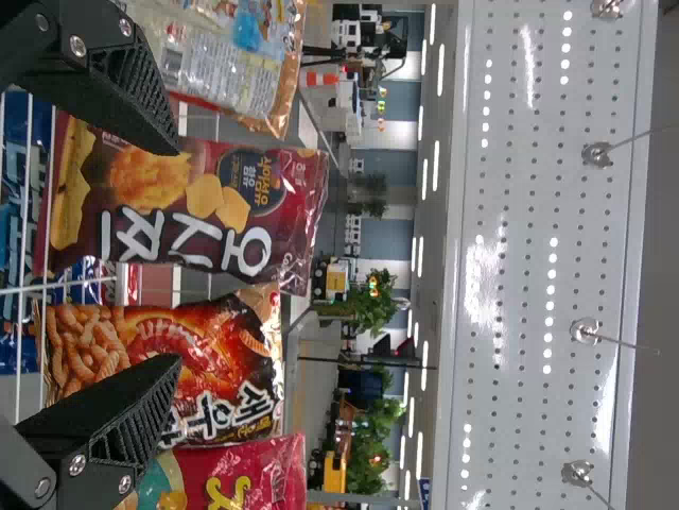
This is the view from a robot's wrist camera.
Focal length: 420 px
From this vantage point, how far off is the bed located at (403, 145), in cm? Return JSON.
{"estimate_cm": null}
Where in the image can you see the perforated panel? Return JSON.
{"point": [541, 213]}
